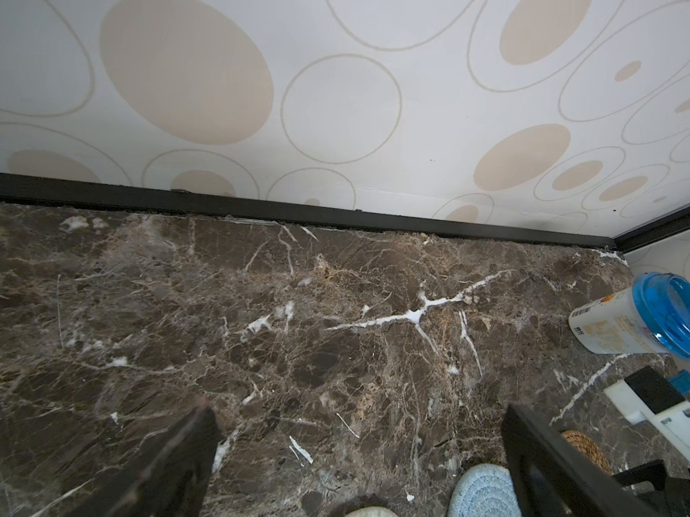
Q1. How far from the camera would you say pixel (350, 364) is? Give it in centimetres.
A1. The camera is 27.1 cm from pixel (350, 364).

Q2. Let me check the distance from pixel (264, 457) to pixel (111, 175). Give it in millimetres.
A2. Roughly 261 mm.

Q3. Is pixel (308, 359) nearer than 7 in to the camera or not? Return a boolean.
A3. False

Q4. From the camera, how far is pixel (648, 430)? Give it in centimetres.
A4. Depth: 37.3 cm.

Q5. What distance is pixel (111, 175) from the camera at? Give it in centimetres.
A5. 27.1 cm from the camera.

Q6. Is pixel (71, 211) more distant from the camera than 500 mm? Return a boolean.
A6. False

